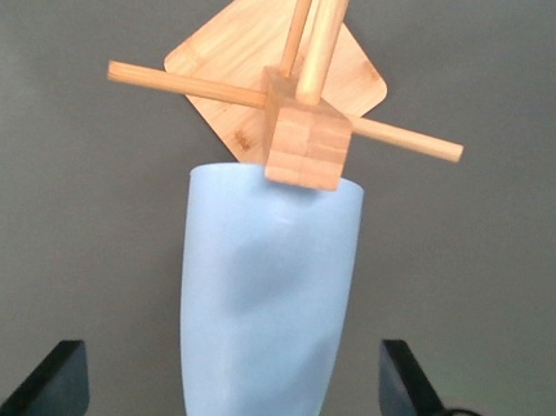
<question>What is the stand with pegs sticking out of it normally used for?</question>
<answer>It is normally used for hanging mugs or cups.</answer>
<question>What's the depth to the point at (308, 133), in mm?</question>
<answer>161</answer>
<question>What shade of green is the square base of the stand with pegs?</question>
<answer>It isn't green; it's light tan wood.</answer>
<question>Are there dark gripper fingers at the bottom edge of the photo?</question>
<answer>Yes, there are two.</answer>
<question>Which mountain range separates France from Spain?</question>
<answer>The Pyrenees separate France from Spain.</answer>
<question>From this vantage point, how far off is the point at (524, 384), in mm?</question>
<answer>615</answer>
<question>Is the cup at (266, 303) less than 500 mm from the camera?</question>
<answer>Yes.</answer>
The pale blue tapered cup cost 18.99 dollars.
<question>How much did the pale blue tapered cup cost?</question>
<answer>The pale blue tapered cup cost 18.99 dollars.</answer>
